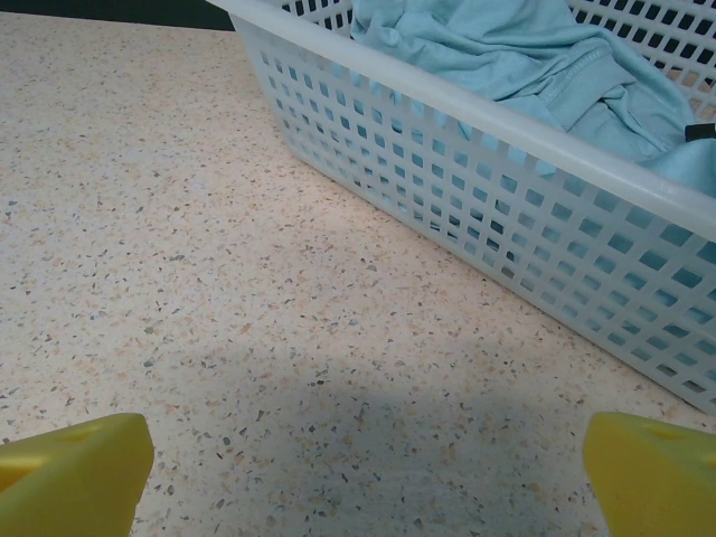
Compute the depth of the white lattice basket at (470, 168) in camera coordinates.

15.8 cm

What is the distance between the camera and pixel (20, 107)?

30.7 cm

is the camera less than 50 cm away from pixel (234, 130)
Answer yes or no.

Yes

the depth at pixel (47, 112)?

30.6 cm

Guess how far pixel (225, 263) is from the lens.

22.6 cm

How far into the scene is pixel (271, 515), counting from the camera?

15.2 cm

